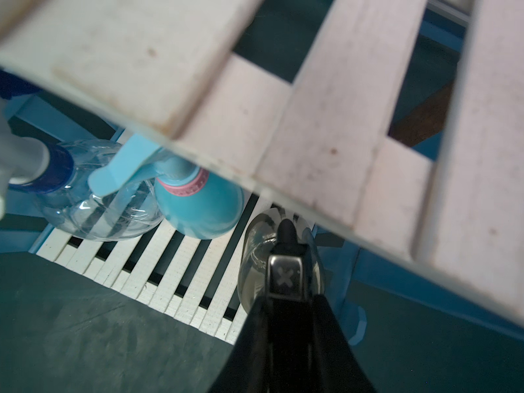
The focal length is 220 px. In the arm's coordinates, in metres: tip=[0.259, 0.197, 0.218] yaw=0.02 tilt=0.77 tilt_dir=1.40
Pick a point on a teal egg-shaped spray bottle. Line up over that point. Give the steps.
Teal egg-shaped spray bottle: pixel (200, 201)
Going straight down, the gripper lands at: (284, 316)
Offset right in the image ≈ -0.052 m
Offset up in the image ≈ 0.061 m
Image right, in the arm's axes = (cos(yaw), sin(yaw)) = (cos(0.02), sin(0.02)) = (1.000, 0.020)
Image up, in the arm's axes = (-sin(yaw), cos(yaw)) = (-0.020, 1.000)
Move = offset right × image right + offset up × image up = -0.052 × (1.000, 0.020) + 0.061 × (-0.020, 1.000) = (-0.053, 0.060) m
New position = tip + move = (0.259, 0.197) + (-0.053, 0.060) = (0.206, 0.257) m
Length of the move = √((-0.053)² + 0.060²) = 0.080 m
Already lined up (within 0.02 m)? 0.080 ≥ 0.02, so no
